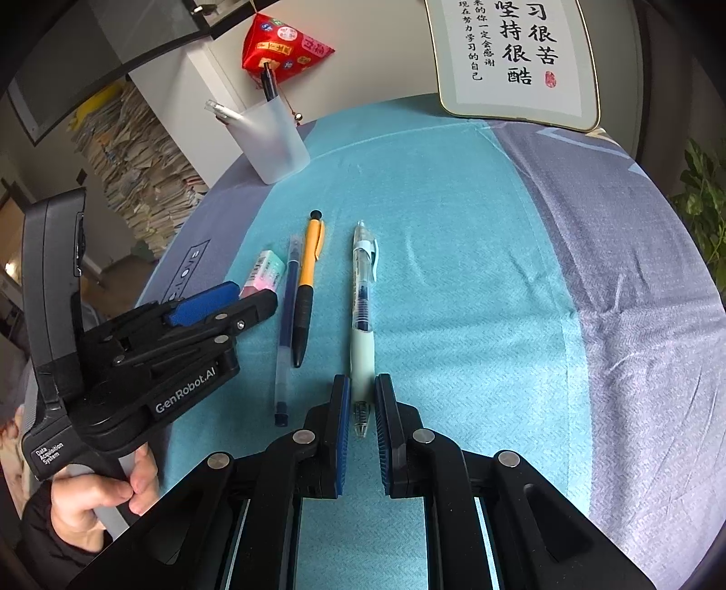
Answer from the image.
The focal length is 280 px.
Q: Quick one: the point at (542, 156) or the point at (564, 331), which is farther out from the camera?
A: The point at (542, 156).
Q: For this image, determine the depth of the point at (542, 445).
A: 8.8 cm.
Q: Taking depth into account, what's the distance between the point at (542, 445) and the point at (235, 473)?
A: 11.4 cm.
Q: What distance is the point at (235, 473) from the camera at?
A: 6.2 cm.
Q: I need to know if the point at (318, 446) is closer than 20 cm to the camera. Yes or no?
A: Yes.
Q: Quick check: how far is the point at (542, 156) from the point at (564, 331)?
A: 17.3 cm.
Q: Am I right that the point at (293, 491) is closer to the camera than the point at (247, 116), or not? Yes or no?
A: Yes.
